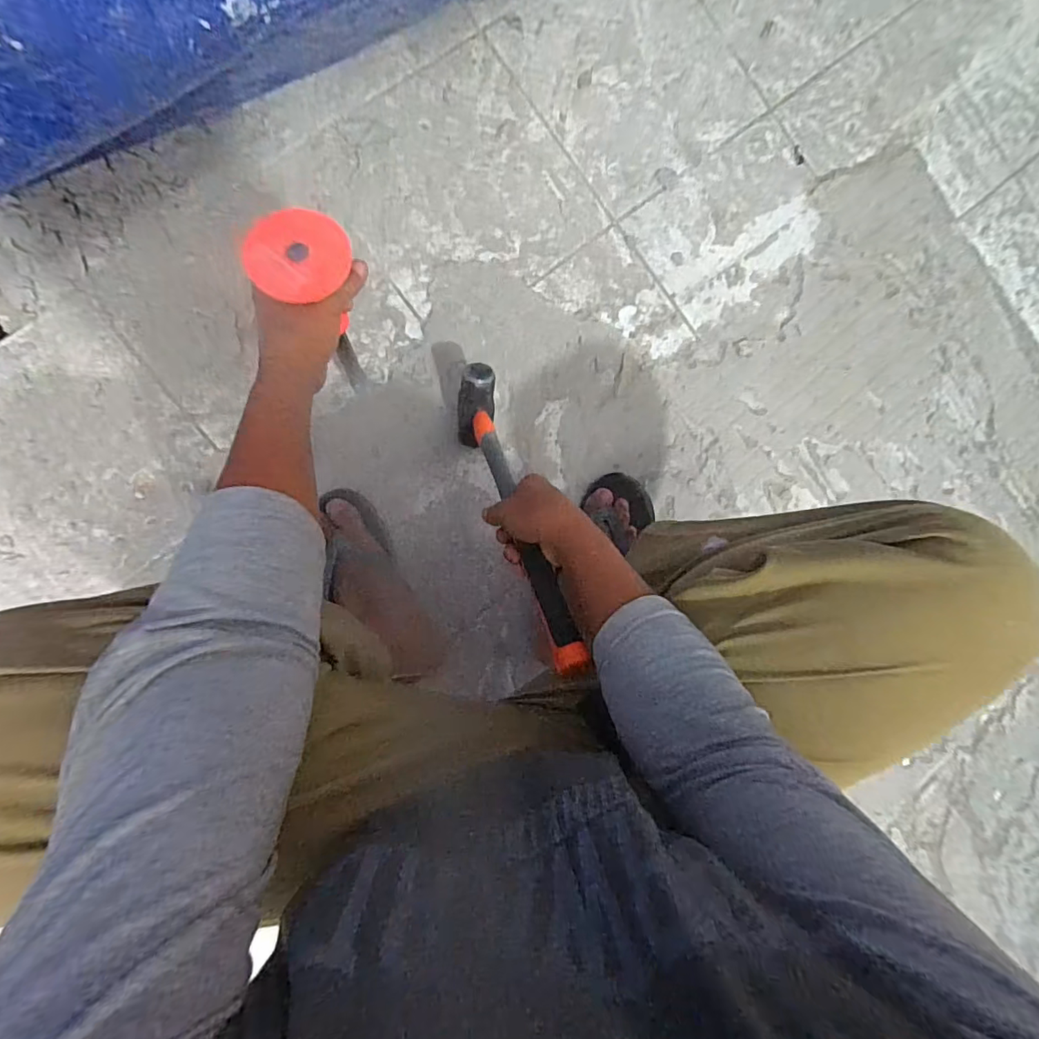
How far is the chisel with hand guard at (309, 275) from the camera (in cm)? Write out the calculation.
Edge pixels: (241, 251), (366, 379)
True size parallel to the image plane: about 18.0 cm
Size in pixels = sqrt((366 - 241)^2 + (379 - 251)^2) = 179 px
Focal length: about 520 px
Distance from the camera = focal length * true size / size in pixels = 520 * 18.0 / 179 = 52.3 cm
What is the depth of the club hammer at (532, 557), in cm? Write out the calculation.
Edge pixels: (463, 366), (568, 676)
True size parallel to the image plane: about 33.5 cm
Size in pixels = sqrt((568 - 463)^2 + (676 - 366)^2) = 327 px
Distance from the camera = focal length * true size / size in pixels = 520 * 33.5 / 327 = 53.3 cm
